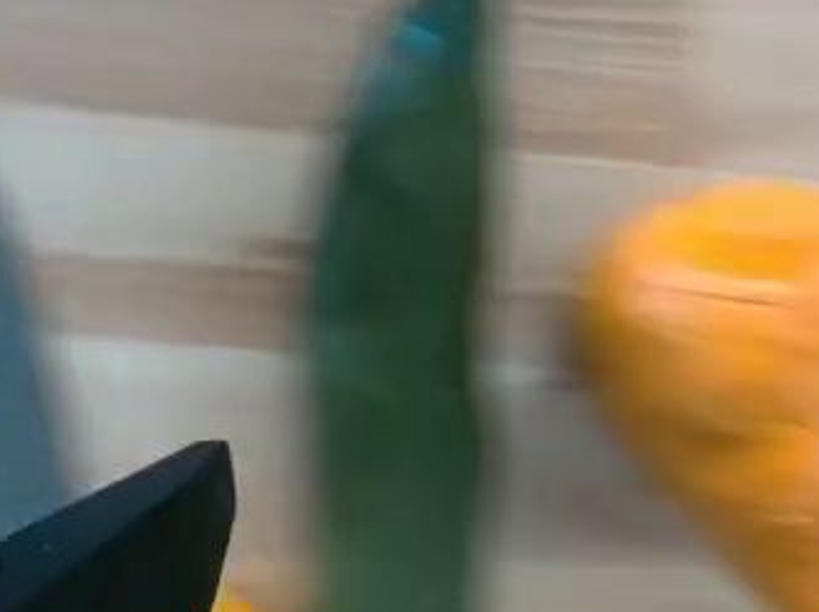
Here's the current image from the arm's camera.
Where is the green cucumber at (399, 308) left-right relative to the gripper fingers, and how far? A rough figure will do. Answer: 22 mm to the left or so.
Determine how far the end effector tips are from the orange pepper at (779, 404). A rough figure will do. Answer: Looks like 44 mm.
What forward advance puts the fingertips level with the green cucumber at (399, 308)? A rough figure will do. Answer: That'd be 38 mm.
